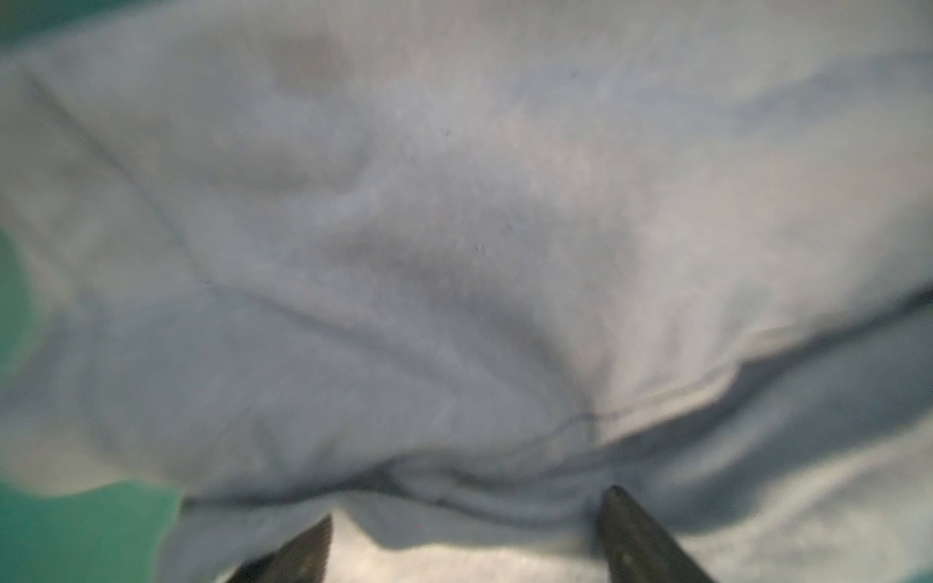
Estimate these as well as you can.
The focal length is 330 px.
> Hey, is the grey t-shirt at 448,264 within 10 centimeters of your fingertips right now?
Yes.
